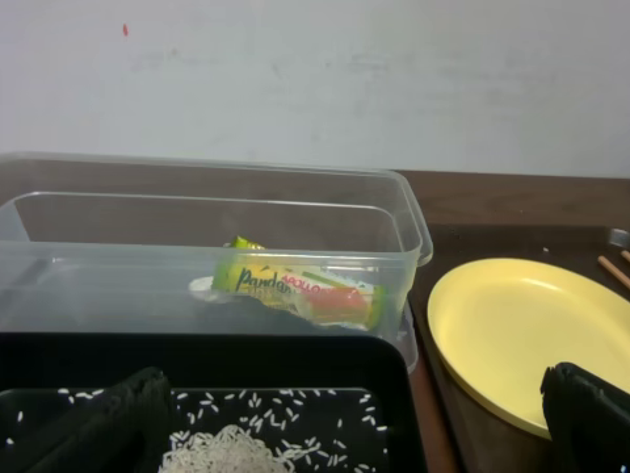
[INFO] fingertips → the brown serving tray near (x=499, y=448) (inches): 8
[INFO] end effector approach distance the black tray near (x=0, y=373) (inches): 5
[INFO] the plate near (x=523, y=317) lateral displacement from the jaws (inches; count right as positive): 6
[INFO] the black tray near (x=0, y=373) L/R of the jaws: left
[INFO] TCP to the plate near (x=523, y=317) along tool axis (inches): 9
